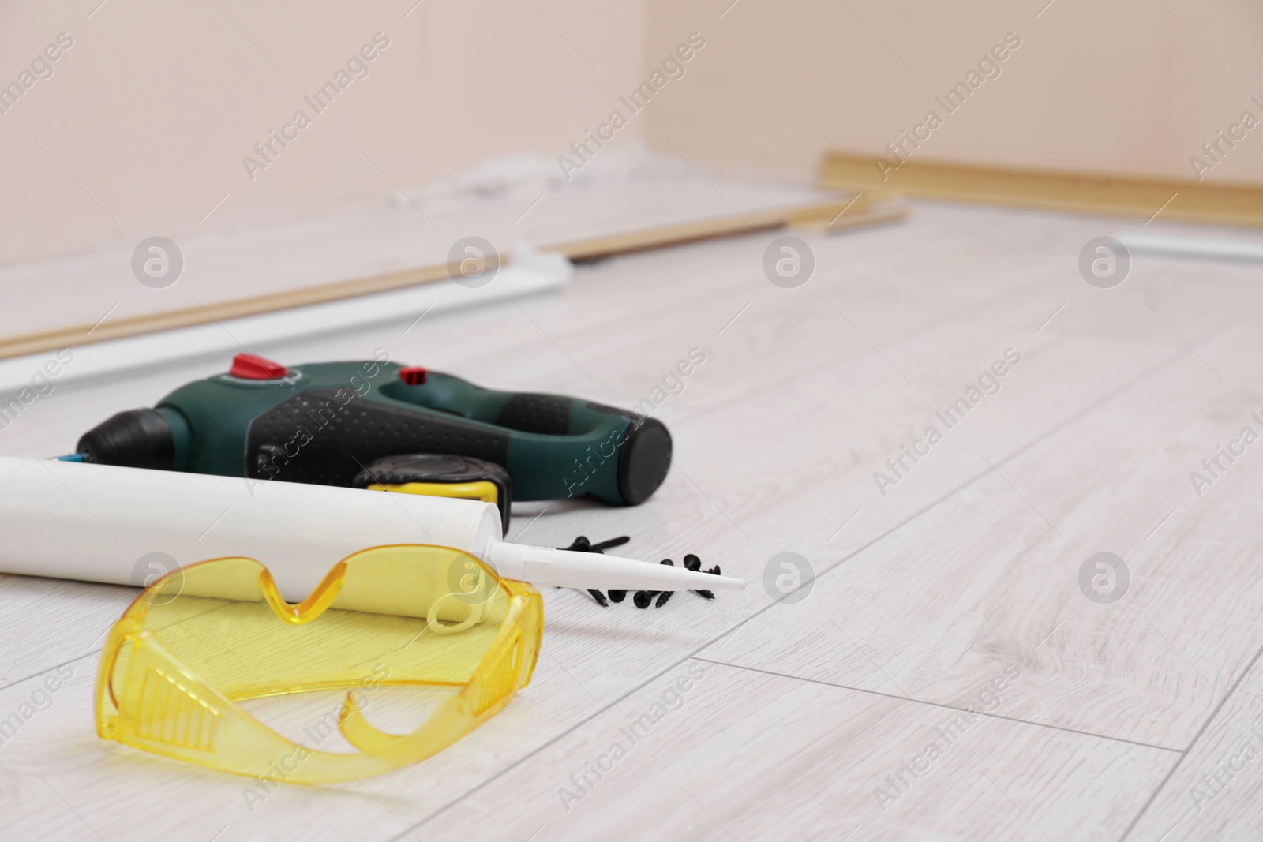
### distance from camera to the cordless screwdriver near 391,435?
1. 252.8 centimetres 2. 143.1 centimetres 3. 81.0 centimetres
3

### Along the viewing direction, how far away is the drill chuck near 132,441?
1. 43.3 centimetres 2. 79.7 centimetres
2

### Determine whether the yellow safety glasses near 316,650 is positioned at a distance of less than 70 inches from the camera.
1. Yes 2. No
1

